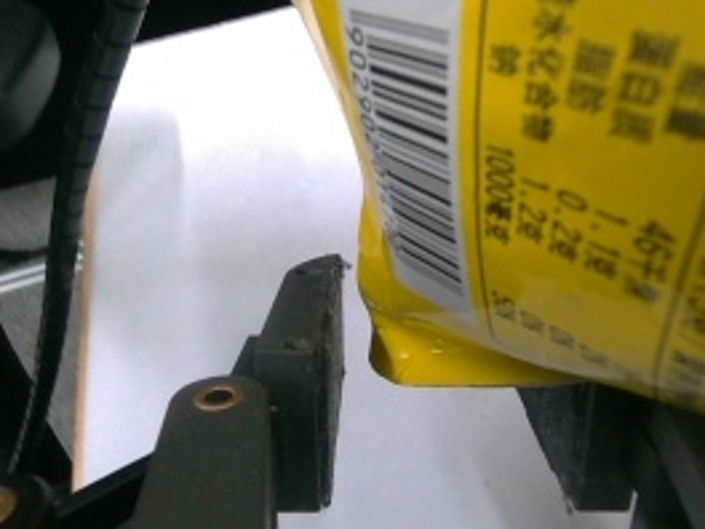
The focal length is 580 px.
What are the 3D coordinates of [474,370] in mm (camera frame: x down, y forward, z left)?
(14, 79, -17)

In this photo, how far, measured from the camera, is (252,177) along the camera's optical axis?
238 mm

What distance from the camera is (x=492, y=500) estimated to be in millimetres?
143

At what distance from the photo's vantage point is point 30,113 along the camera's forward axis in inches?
7.99

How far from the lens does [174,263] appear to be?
0.704 ft

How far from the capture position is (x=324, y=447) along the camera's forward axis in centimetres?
8.0

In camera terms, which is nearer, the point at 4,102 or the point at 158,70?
the point at 4,102

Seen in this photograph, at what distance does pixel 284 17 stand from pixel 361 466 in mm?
251

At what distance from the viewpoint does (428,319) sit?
0.08 meters

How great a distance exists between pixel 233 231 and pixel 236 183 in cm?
2.7

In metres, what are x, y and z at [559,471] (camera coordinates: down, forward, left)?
(0.031, 0.085, -0.031)

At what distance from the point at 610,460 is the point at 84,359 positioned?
0.17 meters

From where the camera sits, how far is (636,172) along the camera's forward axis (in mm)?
46

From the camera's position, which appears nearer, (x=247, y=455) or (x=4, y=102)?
(x=247, y=455)

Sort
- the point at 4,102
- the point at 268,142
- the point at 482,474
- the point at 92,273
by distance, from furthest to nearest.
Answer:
the point at 268,142 > the point at 92,273 > the point at 4,102 > the point at 482,474

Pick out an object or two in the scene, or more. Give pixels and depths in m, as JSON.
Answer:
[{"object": "bag", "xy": [623, 156], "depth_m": 0.046}]

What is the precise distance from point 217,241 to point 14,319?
105.4 centimetres

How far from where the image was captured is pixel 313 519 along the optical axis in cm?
14.8
